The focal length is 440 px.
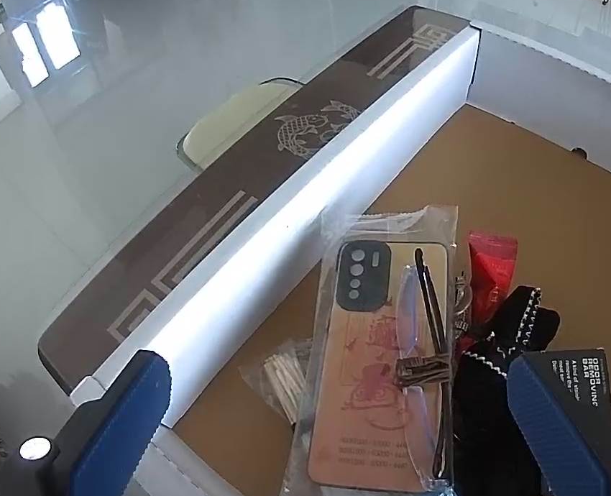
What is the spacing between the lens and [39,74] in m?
1.574

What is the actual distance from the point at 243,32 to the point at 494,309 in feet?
5.244

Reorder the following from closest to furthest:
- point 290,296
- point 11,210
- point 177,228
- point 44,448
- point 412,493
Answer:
point 44,448
point 412,493
point 290,296
point 177,228
point 11,210

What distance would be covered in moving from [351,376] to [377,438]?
0.030 meters

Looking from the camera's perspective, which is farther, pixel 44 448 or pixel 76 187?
pixel 76 187

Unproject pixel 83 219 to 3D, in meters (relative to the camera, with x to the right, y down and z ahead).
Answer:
(-0.573, -0.068, 1.042)

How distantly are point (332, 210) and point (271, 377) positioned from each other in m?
0.096

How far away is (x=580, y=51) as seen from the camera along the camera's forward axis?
1.315m

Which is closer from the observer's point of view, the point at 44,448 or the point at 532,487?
the point at 44,448

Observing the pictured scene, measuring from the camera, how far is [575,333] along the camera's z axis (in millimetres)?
232

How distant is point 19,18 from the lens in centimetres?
214.2

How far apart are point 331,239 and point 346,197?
0.041m

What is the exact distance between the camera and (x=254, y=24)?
1.566 metres

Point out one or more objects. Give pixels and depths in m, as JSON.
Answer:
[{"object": "phone case", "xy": [382, 369], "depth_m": 0.184}]

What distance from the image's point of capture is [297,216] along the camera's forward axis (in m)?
0.219

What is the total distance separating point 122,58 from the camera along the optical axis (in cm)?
152.5

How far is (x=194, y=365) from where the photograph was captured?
207 millimetres

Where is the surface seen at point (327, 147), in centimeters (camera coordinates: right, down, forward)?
(1.1, -5.2, 22.6)
